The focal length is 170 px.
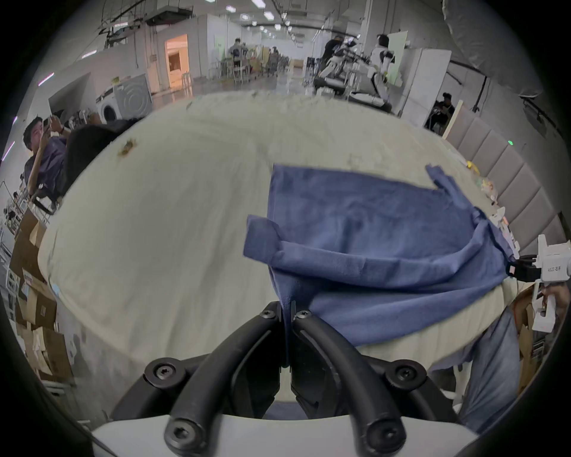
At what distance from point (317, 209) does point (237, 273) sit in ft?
0.454

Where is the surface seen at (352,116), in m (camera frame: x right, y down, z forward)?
(0.274, -0.467, 0.563)

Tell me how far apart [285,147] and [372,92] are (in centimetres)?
327.7

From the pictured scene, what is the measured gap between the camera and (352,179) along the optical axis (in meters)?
0.287

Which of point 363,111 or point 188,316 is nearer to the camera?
point 188,316

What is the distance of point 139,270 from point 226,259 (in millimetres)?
125

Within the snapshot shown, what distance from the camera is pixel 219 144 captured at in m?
0.335

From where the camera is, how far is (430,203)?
285mm

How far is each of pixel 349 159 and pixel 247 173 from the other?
22.0 cm

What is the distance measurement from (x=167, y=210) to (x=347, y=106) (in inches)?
34.99

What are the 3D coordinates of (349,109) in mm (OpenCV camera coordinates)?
(296, -556, 626)

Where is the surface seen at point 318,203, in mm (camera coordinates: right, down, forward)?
(49, -38, 245)

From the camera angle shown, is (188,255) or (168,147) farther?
(168,147)

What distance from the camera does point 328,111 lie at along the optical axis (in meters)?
0.557

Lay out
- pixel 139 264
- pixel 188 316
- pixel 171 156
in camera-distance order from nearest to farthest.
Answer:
1. pixel 188 316
2. pixel 139 264
3. pixel 171 156

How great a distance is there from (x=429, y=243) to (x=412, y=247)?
0.051 meters

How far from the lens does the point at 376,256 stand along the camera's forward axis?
0.197 meters

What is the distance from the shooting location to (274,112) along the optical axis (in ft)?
1.593

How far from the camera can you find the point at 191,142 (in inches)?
13.59

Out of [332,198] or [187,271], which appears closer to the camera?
[187,271]

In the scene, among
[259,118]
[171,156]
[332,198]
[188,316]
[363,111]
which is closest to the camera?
[188,316]

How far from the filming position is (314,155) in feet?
1.076

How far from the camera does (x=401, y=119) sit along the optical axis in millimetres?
763
